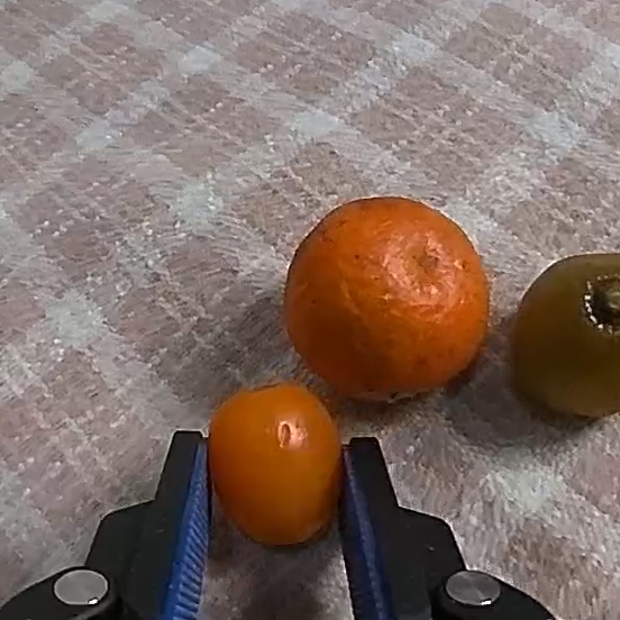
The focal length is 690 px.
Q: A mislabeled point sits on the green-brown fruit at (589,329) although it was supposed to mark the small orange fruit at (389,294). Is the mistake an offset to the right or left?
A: Right
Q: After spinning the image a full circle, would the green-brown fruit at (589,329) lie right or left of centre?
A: Right
